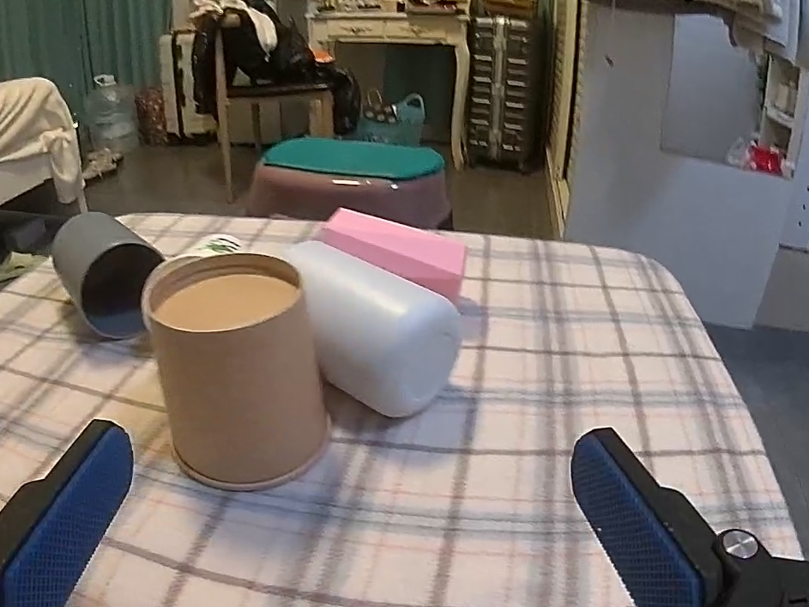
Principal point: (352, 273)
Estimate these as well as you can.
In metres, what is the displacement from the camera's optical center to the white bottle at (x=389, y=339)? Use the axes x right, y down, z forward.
(0.017, 0.030, 0.246)
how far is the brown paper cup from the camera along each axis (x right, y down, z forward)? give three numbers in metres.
(-0.052, 0.020, 0.213)
